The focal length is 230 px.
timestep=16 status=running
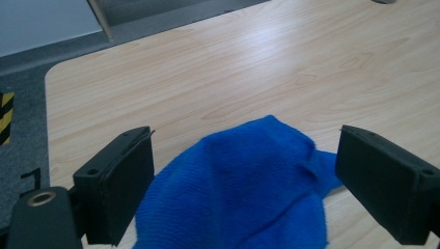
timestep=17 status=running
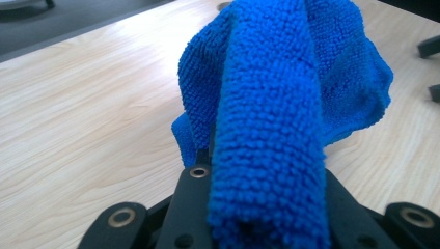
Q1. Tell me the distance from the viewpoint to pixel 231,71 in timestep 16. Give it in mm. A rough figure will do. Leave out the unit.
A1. 296

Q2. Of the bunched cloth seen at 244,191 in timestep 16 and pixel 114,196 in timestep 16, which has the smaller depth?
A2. pixel 114,196 in timestep 16

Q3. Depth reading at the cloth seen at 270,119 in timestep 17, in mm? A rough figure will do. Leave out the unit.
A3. 64

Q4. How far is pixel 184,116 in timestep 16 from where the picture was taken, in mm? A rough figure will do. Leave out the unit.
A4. 256

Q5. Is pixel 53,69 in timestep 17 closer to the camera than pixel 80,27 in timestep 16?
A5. Yes

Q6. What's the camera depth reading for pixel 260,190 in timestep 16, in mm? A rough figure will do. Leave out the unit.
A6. 162

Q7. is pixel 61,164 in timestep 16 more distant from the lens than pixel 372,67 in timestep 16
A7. No

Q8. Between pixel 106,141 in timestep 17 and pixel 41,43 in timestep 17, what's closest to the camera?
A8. pixel 106,141 in timestep 17

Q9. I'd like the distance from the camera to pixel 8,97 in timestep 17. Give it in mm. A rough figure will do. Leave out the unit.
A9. 253

